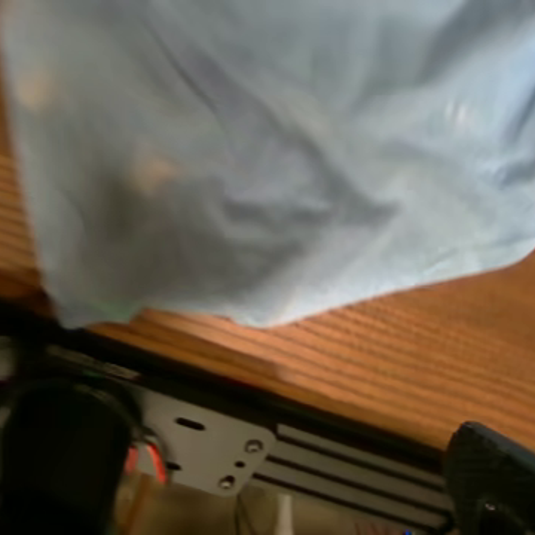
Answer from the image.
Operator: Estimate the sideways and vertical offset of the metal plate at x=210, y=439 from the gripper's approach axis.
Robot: 8 mm left, 120 mm down.
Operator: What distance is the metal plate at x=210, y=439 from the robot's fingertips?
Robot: 169 mm.
